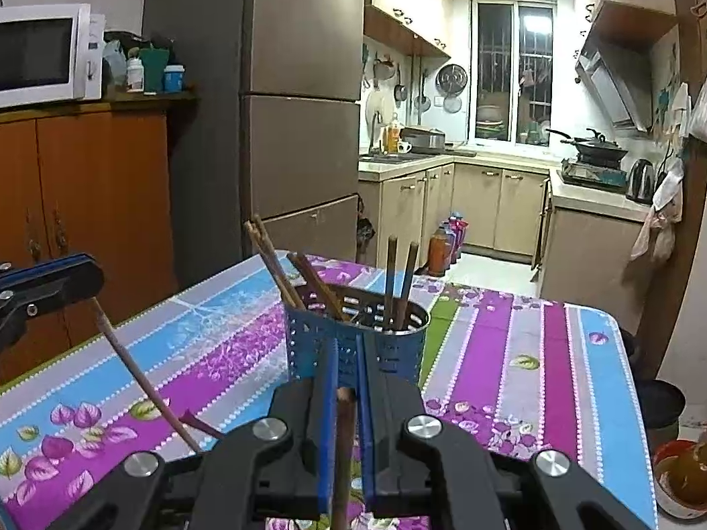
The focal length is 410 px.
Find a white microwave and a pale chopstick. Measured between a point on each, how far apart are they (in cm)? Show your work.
White microwave: pixel (18, 56), depth ≈ 61.6 cm
Pale chopstick: pixel (298, 258), depth ≈ 34.6 cm
Difference across the image ≈ 81.5 cm
Depth difference = 61.6 - 34.6 = 27.0 cm
Total distance = √(difference across the image² + depth difference²) = √(81.5² + 27.0²) = 85.9 cm
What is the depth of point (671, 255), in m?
1.200
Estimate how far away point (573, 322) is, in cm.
64.3
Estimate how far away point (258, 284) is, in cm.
77.3
